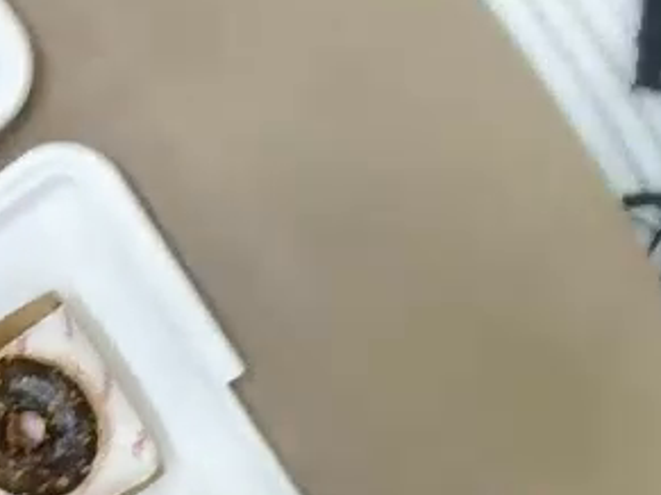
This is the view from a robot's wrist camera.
What distance separates the surface at (x=205, y=253) from the camera? Give it in inches. Answer: 18.7 in.
How far is the surface at (x=612, y=1) from the surface at (x=319, y=421)? Give it in inches. Answer: 16.7 in.
What's the depth of the surface at (x=264, y=196) in this frame? Give it in inches. Answer: 18.9 in.
What's the spatial distance between the surface at (x=187, y=164) and the surface at (x=232, y=246)? Give it in inches. Answer: 2.2 in.
which is deeper the surface at (x=612, y=1) or the surface at (x=319, y=421) Answer: The surface at (x=612, y=1).
Now determine: the surface at (x=566, y=105) or the surface at (x=187, y=164), which is farther from the camera? Answer: The surface at (x=566, y=105).
